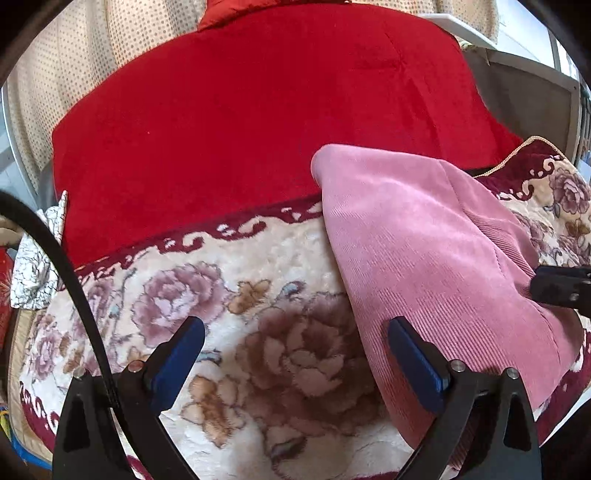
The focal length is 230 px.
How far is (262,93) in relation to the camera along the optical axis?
1.223ft

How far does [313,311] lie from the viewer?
19.6 cm

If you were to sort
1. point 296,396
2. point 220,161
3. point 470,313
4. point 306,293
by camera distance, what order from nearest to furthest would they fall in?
1. point 470,313
2. point 296,396
3. point 306,293
4. point 220,161

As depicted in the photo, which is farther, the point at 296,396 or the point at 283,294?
the point at 283,294

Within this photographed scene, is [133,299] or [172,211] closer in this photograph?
[133,299]

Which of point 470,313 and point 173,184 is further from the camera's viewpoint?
point 173,184

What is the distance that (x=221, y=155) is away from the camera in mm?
424

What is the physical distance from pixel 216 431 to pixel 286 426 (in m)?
0.06

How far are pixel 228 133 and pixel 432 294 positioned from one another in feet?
1.49

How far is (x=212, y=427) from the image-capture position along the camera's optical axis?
13.6 cm

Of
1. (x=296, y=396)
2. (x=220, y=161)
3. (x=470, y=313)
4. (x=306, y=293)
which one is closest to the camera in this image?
(x=470, y=313)

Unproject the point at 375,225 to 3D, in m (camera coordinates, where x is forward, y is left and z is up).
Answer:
(0.165, -0.062, 0.022)

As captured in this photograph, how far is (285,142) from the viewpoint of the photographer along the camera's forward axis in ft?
1.35

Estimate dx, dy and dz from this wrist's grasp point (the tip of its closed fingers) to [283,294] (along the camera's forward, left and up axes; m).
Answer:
(0.087, 0.010, -0.005)

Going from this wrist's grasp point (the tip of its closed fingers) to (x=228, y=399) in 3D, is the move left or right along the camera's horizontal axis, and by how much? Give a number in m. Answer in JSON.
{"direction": "left", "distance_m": 0.054}

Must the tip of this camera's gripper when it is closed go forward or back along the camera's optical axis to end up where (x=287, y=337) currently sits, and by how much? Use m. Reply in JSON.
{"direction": "forward", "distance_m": 0.053}

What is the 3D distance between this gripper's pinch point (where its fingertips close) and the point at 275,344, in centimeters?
6.8

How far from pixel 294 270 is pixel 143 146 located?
0.48 meters

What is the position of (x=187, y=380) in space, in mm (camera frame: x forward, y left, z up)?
(169, 98, -117)

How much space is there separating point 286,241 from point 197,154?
0.32 metres

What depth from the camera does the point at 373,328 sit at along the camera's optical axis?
0.12m

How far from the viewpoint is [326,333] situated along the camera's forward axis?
0.18 m

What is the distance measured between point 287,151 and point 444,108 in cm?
39.2

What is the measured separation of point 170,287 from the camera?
253mm

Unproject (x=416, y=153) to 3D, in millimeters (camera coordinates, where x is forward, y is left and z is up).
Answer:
(376, -246, 203)

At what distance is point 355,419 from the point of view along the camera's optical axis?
0.12 m

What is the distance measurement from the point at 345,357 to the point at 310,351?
0.03 metres
